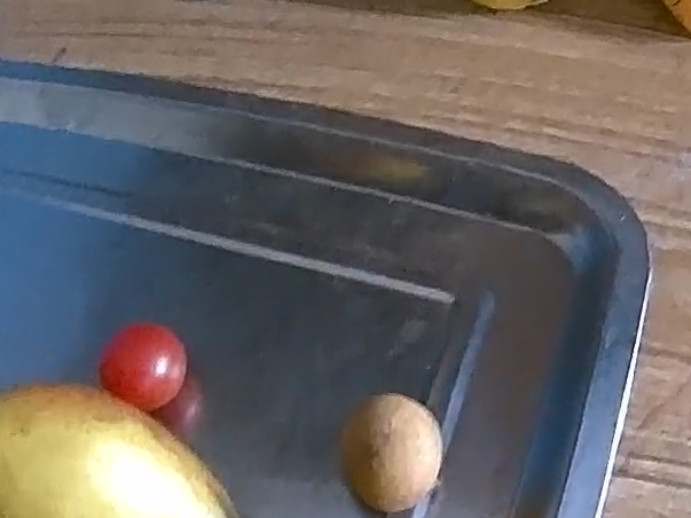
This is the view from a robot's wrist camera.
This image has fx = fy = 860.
- To put the yellow-green pear where the small brown fruit located at (391, 452) is, should it go right or left in the photo?
= right
- is a 1 centimeter opening between the fingers too small for the small brown fruit located at (391, 452)? (yes/no)
= yes
